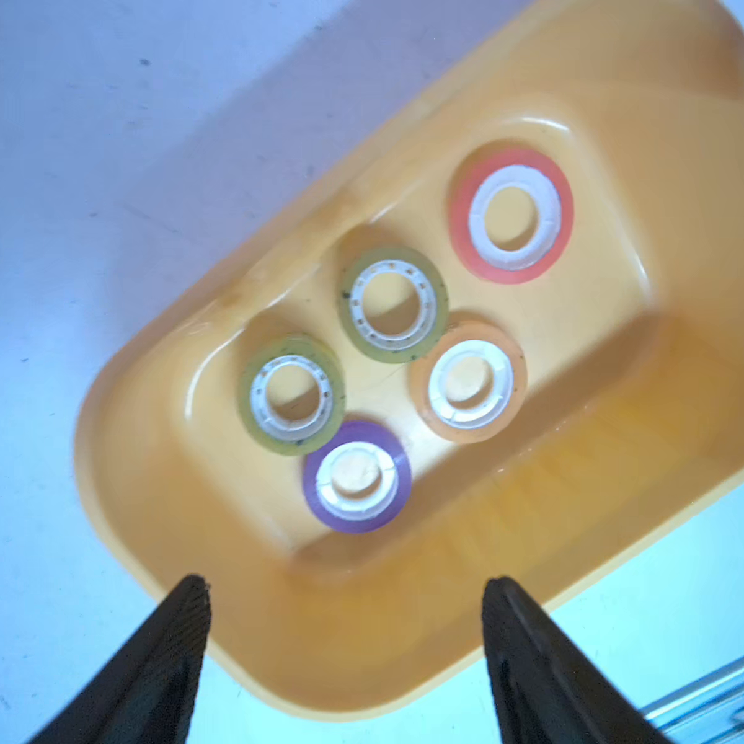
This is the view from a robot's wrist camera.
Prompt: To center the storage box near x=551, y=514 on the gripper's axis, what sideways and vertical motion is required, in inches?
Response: 3.5 inches right / 1.8 inches down

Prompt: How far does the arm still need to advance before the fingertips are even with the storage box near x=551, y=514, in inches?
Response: 2.7 inches

